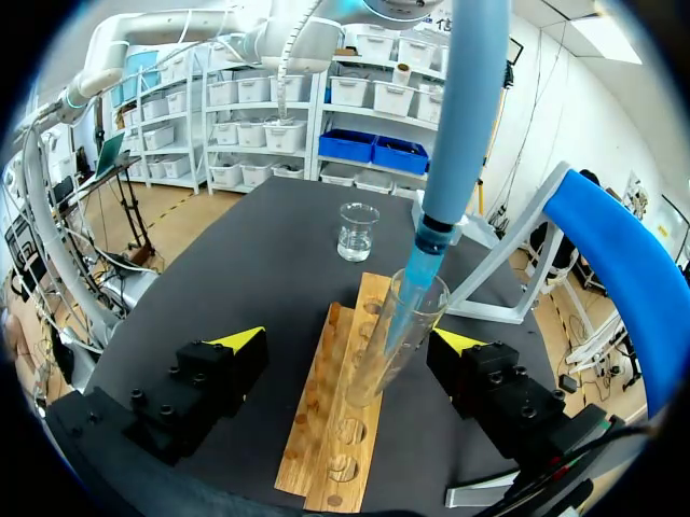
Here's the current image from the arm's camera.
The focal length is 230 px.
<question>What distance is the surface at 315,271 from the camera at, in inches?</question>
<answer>It's roughly 14.3 inches from the lens.</answer>
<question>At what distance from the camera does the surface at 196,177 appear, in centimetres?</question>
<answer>I'd estimate 204.9 centimetres.</answer>
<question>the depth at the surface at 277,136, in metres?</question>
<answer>Maybe 1.575 metres.</answer>
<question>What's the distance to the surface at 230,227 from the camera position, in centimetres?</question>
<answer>Roughly 42.7 centimetres.</answer>
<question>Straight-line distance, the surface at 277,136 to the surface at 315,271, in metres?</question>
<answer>1.622 metres</answer>
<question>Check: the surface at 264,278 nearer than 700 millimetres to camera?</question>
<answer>Yes</answer>
